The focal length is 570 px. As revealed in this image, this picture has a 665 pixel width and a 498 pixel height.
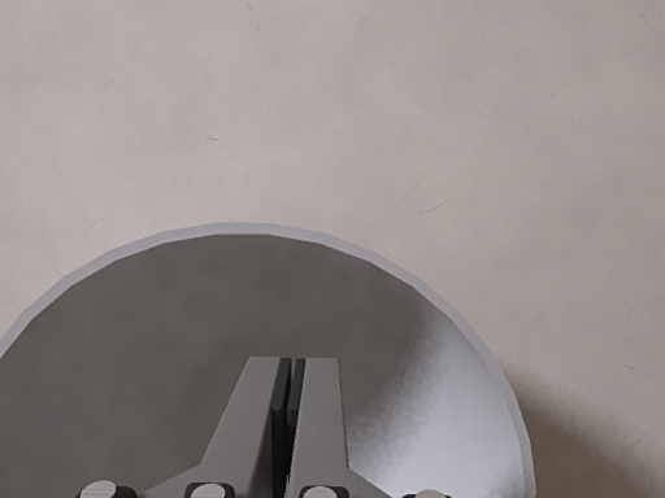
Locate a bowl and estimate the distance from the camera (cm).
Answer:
[188,333], 20.6 cm

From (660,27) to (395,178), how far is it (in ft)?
0.356

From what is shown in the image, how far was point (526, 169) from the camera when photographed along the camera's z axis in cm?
20.9

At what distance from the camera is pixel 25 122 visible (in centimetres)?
20.2

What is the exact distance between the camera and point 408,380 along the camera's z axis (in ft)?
0.659

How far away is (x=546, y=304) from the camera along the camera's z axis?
0.216m

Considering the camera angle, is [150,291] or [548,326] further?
[548,326]

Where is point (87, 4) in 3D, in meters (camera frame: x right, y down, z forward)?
(-0.085, -0.085, 0.198)

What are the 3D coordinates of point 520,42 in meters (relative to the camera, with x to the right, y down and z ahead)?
(0.067, -0.074, 0.204)

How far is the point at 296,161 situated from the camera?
8.14 inches

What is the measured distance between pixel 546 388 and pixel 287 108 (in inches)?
5.68

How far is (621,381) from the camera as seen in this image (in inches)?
8.70

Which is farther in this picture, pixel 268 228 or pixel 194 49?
pixel 194 49

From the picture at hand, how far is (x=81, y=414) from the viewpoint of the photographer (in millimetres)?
193

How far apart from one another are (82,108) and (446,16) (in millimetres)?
133

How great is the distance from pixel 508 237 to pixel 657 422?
3.75 inches

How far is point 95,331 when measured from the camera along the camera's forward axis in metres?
0.181
